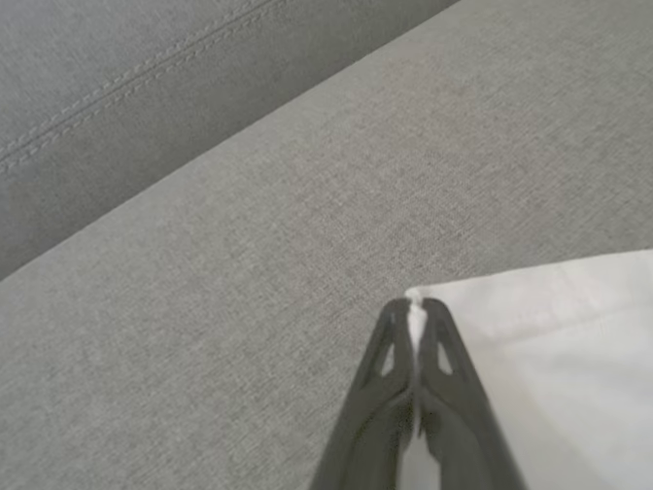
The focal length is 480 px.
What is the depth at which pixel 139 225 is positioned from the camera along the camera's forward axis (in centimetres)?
20.4

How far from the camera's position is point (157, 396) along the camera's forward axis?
0.151 metres

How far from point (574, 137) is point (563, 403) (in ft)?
0.328

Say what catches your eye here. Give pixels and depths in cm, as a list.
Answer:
- white sleeve [646, 359]: 10.9 cm

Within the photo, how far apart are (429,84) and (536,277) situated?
0.108 m

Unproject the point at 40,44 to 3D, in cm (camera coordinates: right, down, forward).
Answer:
(-15.6, -11.1, 29.4)

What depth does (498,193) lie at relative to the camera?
0.158 meters

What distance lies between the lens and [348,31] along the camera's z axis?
0.329 meters

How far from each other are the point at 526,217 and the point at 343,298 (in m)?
0.066

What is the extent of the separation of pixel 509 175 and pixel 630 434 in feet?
0.303

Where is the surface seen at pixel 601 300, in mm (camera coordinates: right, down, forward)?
(76, 15, 120)

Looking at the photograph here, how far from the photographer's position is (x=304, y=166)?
192 mm

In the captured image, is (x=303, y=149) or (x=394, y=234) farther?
(x=303, y=149)

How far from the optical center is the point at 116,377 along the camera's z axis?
0.521 feet

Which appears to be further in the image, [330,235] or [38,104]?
[38,104]

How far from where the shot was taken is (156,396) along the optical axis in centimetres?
15.1

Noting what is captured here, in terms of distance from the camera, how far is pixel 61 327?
0.590 feet

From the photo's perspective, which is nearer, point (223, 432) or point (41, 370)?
point (223, 432)
